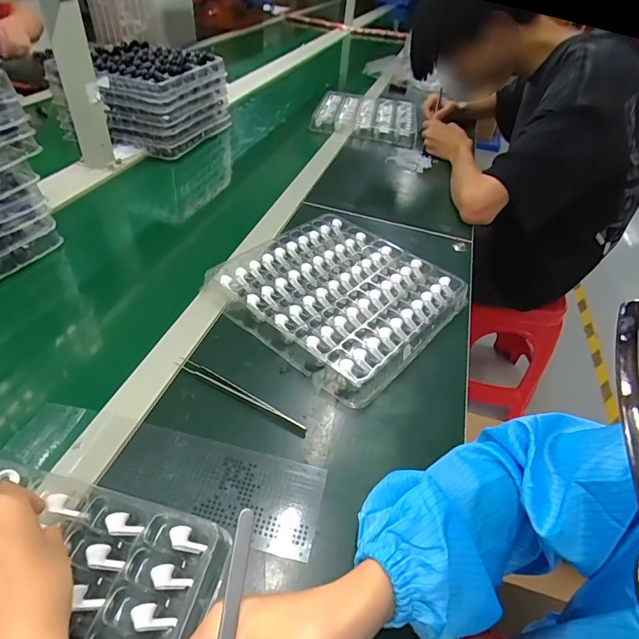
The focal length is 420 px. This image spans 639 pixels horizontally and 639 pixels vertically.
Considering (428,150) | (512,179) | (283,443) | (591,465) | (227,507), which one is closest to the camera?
(591,465)

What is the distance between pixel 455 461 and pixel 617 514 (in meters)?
0.111

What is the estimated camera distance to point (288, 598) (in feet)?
0.828

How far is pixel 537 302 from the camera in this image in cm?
107.4

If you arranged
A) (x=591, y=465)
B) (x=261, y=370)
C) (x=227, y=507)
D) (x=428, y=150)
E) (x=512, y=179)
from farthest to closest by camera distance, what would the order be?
(x=428, y=150) → (x=512, y=179) → (x=261, y=370) → (x=227, y=507) → (x=591, y=465)

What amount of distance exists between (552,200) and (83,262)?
95.3 centimetres

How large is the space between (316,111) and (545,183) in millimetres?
572

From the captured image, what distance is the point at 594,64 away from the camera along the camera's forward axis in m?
0.697

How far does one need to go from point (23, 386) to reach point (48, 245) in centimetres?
21.4

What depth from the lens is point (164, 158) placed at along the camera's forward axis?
83.9 centimetres

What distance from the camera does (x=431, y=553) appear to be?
0.263 m

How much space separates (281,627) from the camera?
0.232 metres

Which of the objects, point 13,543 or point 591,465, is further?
point 591,465

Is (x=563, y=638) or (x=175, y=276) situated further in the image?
(x=175, y=276)

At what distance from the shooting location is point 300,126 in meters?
1.033

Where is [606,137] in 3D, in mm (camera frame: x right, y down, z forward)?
(515, -327, 764)

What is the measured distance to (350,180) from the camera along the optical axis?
0.904m

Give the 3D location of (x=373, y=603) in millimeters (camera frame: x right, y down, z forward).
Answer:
(31, 165, 247)

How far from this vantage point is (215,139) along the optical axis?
0.980 metres

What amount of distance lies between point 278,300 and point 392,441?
220 mm

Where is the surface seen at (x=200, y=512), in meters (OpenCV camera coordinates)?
(-0.096, 0.155, 0.343)

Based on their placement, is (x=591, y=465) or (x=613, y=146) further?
(x=613, y=146)

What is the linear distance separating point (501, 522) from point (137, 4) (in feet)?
5.647
